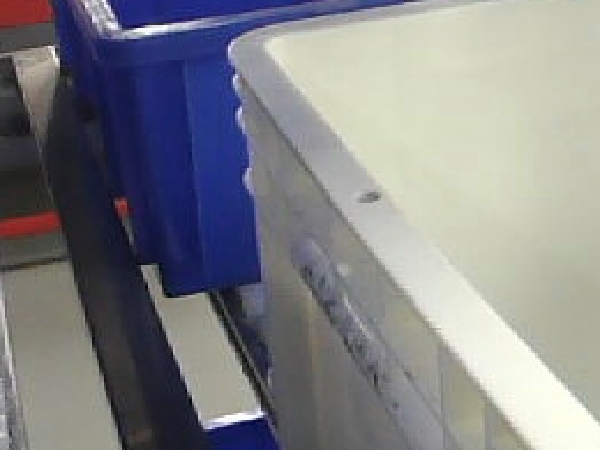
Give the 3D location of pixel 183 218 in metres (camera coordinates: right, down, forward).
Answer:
(-0.068, -0.004, 0.661)

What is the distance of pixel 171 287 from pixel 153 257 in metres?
0.02

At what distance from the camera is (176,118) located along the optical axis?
0.63 m

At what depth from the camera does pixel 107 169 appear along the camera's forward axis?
2.622 feet

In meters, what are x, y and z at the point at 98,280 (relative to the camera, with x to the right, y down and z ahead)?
(-0.121, 0.033, 0.677)

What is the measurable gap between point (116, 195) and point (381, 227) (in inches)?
20.11

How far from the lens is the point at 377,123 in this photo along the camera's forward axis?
426 millimetres

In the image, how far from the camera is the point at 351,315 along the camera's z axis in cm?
31.2

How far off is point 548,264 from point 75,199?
1.310 ft

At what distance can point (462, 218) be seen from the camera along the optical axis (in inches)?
17.79

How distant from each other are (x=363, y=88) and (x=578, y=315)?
0.479 feet

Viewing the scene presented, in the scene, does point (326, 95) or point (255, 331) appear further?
point (255, 331)

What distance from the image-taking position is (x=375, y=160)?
43.1cm

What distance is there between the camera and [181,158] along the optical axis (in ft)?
2.10

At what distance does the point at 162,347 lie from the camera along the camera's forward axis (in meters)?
0.61

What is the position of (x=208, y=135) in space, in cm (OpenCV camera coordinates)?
(-5.1, -5.0, 63.5)

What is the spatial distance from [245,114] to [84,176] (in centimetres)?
44.0

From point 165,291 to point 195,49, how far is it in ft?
0.53

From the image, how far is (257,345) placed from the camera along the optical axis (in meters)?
0.66
